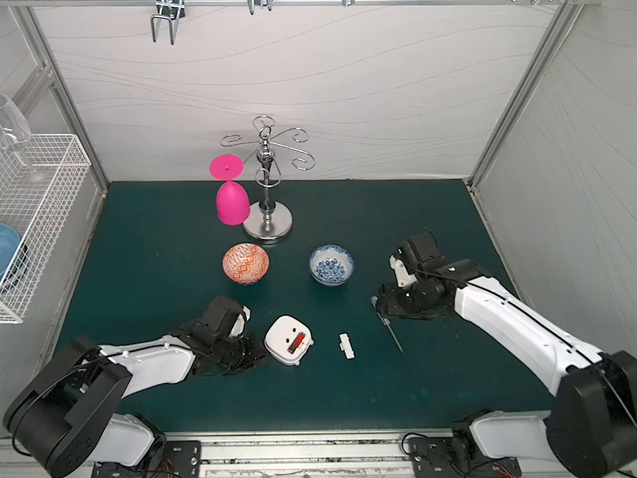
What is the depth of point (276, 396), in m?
0.831
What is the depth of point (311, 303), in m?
0.960
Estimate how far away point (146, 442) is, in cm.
62.5
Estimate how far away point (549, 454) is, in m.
0.492
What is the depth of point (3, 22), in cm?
80.5
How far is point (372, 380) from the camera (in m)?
0.854
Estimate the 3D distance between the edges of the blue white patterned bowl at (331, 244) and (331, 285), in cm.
10.7
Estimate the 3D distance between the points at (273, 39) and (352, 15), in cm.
18.7
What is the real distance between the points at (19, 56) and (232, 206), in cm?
58.0
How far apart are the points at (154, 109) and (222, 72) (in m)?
0.220
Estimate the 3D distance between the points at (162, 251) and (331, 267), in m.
0.460
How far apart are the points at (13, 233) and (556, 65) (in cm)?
119.0
